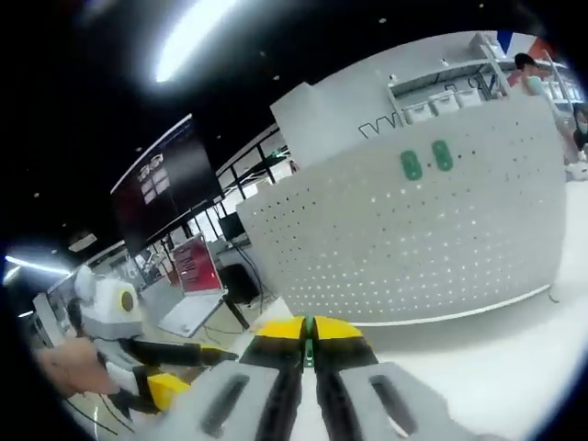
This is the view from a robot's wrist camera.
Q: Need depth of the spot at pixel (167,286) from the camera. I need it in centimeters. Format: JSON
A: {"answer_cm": 339.4}
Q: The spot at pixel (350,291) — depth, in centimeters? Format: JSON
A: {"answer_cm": 38.4}
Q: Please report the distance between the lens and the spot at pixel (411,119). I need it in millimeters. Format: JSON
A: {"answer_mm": 1553}
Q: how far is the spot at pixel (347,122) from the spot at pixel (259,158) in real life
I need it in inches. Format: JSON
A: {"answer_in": 93.9}
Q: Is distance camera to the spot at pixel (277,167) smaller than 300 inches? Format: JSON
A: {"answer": true}
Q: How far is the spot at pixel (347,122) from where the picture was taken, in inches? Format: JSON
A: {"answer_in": 95.5}
